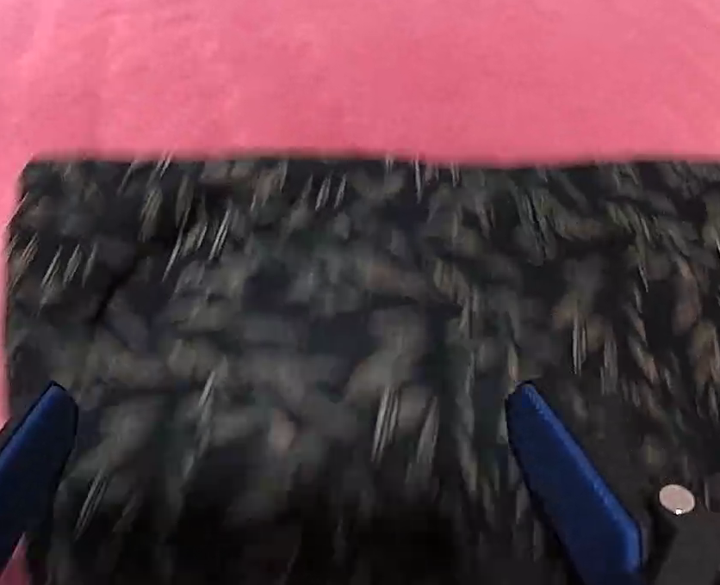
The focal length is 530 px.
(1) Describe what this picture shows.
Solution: A dark, mottled piece that looks like cloth lies on a pink surface, with the blue-tipped jaws of a gripper reaching in from the bottom.
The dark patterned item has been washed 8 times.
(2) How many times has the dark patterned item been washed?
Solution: It has been washed 8 times.
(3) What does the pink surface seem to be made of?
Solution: It seems to be made of fabric.
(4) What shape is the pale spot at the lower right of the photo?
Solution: Round, slightly oval
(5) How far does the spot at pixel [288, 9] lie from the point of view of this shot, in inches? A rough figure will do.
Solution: 10 inches
